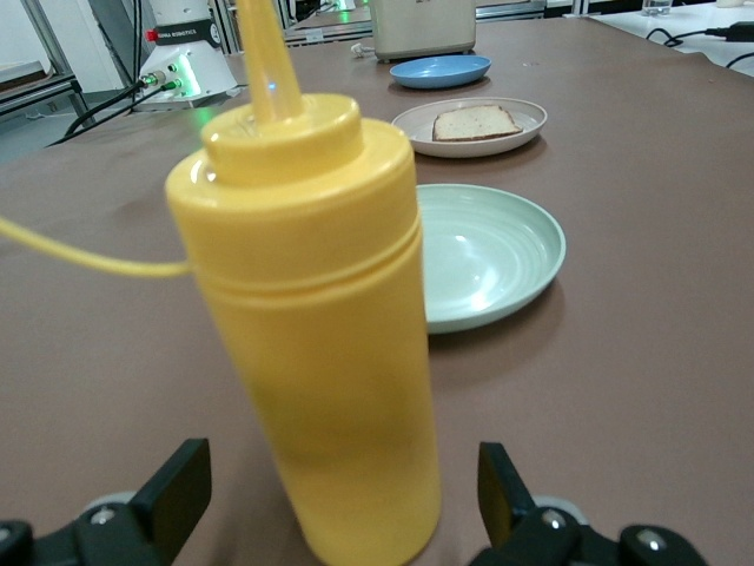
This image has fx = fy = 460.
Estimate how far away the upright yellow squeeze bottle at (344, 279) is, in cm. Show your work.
Physical size ≈ 5.5 cm
Edge pixels: (203, 296), (422, 271)
Size in pixels = √((422 - 203)² + (296 - 271)²) = 220 px
Depth = focal length × physical size / size in pixels = 460 × 5.5 / 220 = 11.5 cm
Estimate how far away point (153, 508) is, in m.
0.113
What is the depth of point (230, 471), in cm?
23.0
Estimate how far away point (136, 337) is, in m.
0.329
